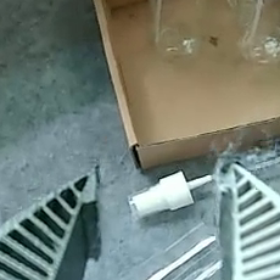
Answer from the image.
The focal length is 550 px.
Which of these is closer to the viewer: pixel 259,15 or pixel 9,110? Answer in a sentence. Of the two, pixel 259,15 and pixel 9,110, the one nearest the camera is pixel 259,15.
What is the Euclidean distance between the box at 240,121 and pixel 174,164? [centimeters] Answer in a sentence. The distance from the box at 240,121 to pixel 174,164 is 5.7cm.
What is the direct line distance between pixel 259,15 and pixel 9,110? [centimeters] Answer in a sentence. Pixel 259,15 and pixel 9,110 are 20.2cm apart.
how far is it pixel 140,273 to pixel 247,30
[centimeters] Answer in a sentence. Going straight from pixel 140,273 to pixel 247,30 covers 18.3cm.
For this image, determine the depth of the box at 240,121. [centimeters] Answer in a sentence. From the lens, the box at 240,121 is about 39.8cm away.
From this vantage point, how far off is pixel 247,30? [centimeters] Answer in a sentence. Looking through the camera, pixel 247,30 is about 39.1cm away.
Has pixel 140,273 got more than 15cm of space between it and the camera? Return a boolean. true
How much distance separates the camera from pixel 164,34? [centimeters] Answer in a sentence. The distance from the camera to pixel 164,34 comes out to 40.5cm.
